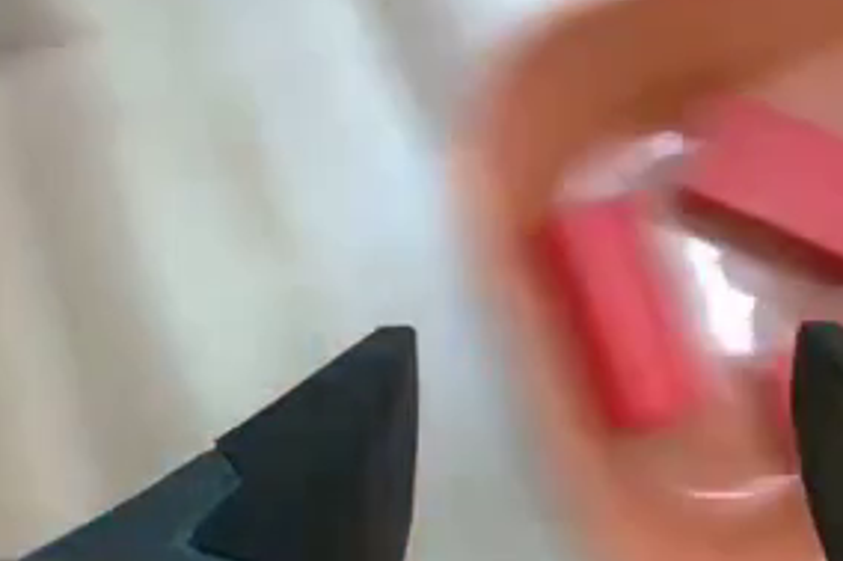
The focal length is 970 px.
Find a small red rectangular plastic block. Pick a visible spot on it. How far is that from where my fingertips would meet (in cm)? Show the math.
Where the fingertips would meet: pixel (598, 372), depth ≈ 10.9 cm
Small red rectangular plastic block: pixel (779, 173), depth ≈ 25.3 cm
Forward = object depth − fingertip depth = 25.3 − 10.9 = 14.4 cm
Right of the fingertips ≈ 6.2 cm
Down from the fingertips ≈ -2.8 cm
Straight-line distance = √(forward² + right² + down²) = √(14.4² + 6.2² + (-2.8)²) = 15.9 cm
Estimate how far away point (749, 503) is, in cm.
26.0
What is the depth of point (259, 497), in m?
0.067
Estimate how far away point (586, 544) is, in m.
0.269
